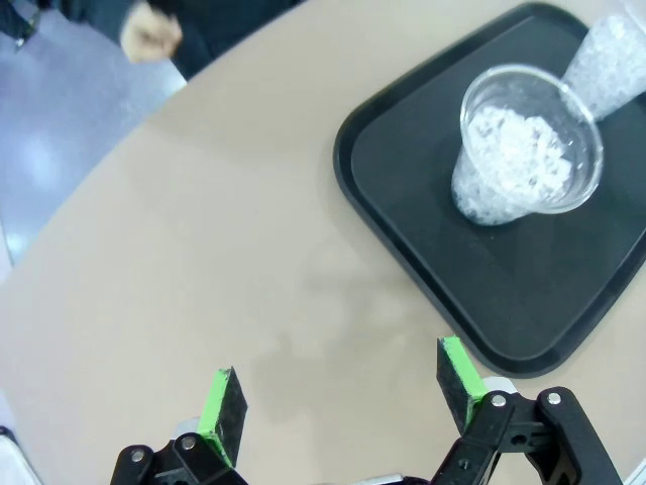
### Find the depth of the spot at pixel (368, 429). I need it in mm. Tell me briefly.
262 millimetres or so.

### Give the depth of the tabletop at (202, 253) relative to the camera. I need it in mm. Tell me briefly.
Approximately 302 millimetres.

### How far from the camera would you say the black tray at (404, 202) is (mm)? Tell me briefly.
286 millimetres or so.

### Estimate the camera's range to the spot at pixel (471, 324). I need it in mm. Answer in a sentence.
I'd say 264 millimetres.

